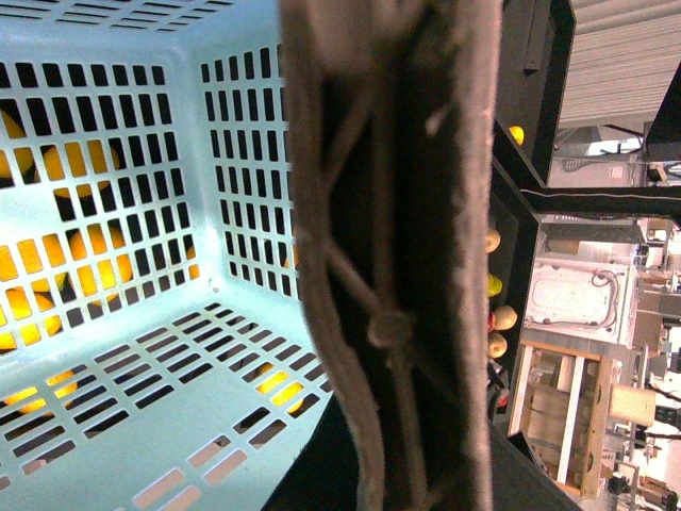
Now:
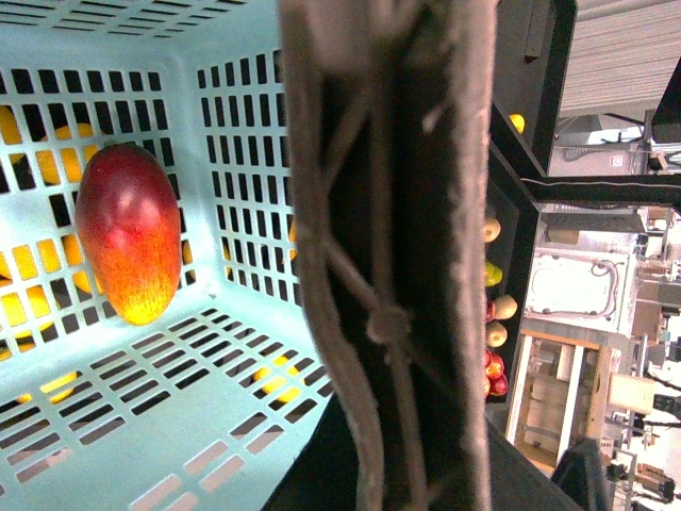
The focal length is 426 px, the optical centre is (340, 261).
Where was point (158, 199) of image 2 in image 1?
moved
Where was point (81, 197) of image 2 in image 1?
moved
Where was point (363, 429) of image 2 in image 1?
on the gripper
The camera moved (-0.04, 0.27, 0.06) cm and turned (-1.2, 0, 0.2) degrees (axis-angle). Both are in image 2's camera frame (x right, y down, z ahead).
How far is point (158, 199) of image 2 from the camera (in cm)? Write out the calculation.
In image 1: it moved, so can't triangulate
Depth by eye ≈ 26.3 cm
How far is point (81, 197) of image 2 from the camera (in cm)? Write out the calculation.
In image 1: it moved, so can't triangulate
Depth by eye ≈ 25.1 cm
